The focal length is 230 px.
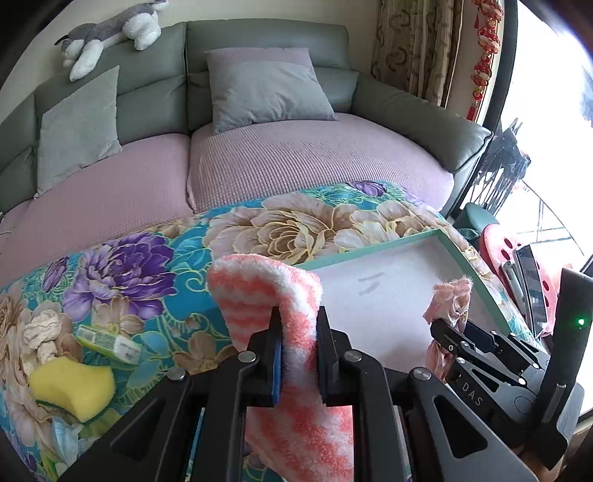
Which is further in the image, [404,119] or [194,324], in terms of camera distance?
[404,119]

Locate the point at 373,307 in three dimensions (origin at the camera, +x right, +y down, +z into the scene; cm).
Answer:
(8.5, 5.7, 23.5)

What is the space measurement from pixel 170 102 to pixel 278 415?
36.73 inches

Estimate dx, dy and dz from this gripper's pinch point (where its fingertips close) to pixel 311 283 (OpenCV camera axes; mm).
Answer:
(9, -18, 2)

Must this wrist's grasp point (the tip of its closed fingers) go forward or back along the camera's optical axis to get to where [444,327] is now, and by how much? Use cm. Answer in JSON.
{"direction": "forward", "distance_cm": 2.8}

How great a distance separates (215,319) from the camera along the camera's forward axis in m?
0.22

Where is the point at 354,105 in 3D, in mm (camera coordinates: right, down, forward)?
(270, -686, 855)

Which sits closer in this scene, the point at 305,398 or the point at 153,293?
the point at 305,398

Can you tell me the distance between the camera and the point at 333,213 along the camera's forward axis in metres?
0.34

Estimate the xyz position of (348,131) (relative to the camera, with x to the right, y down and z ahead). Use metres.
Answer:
(0.160, -0.378, 0.607)

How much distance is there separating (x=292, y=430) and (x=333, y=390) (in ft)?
0.14

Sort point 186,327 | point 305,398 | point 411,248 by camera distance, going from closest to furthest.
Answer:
point 305,398 < point 186,327 < point 411,248

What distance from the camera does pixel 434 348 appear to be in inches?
6.47

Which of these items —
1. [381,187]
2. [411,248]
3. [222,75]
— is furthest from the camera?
[222,75]

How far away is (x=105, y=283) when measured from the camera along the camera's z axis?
22.9cm

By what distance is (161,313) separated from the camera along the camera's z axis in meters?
0.22

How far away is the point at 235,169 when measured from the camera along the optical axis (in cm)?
43.2

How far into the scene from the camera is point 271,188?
40.7 cm

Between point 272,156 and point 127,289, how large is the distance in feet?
1.27

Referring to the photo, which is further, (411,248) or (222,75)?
(222,75)

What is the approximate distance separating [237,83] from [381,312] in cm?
71.4

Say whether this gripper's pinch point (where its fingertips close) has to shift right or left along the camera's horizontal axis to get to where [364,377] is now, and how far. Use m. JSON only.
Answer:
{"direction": "right", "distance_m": 0.023}

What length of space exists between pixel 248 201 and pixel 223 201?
0.205 feet

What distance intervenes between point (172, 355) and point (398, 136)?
847 millimetres

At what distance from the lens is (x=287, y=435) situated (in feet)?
0.27

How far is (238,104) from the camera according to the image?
0.55 meters

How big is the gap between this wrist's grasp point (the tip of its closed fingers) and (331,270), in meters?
0.13
